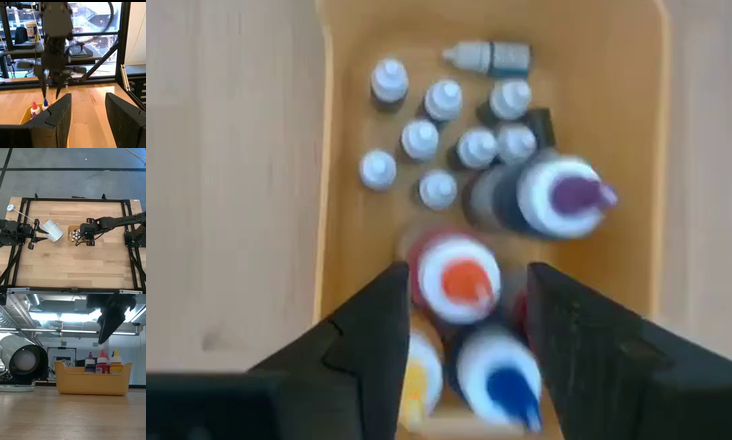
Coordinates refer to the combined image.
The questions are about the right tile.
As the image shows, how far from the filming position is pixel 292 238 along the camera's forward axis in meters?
0.23

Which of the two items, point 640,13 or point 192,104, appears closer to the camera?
point 640,13

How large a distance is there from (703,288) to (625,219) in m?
0.12

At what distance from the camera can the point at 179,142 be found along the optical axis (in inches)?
8.51

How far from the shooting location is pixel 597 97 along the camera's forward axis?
0.710 feet

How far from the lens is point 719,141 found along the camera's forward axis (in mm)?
271

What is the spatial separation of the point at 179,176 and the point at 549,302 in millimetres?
205

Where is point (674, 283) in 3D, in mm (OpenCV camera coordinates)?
(143, 39, 268)

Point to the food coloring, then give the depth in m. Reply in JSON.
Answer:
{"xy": [452, 278], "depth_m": 0.156}

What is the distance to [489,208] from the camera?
0.19 meters

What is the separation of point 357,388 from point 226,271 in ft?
0.63

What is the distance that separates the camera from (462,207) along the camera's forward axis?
0.787 feet

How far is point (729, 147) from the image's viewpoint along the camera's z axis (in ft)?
0.90

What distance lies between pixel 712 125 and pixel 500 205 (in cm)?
17.9

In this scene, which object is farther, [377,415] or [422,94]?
[422,94]

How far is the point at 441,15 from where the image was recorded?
8.06 inches

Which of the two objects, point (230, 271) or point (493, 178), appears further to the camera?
point (230, 271)

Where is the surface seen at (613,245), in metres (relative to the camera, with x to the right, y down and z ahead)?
(0.079, 0.012, 0.199)
